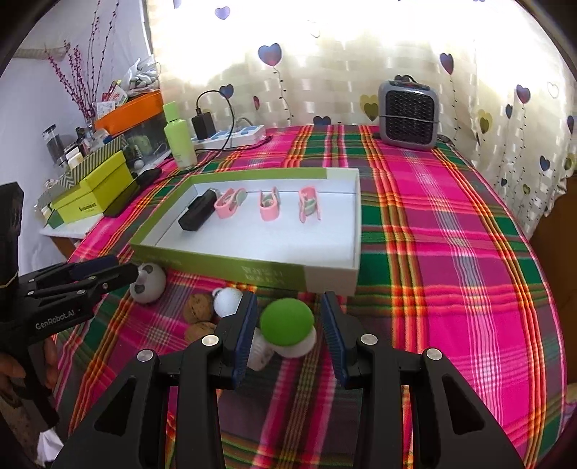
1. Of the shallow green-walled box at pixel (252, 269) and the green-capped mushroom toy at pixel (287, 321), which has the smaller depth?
green-capped mushroom toy
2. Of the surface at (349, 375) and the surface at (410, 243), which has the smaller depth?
surface at (349, 375)
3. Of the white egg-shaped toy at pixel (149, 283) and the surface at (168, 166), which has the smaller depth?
white egg-shaped toy at pixel (149, 283)
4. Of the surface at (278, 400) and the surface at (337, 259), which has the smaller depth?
surface at (278, 400)
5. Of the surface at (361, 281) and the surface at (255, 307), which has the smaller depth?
surface at (255, 307)
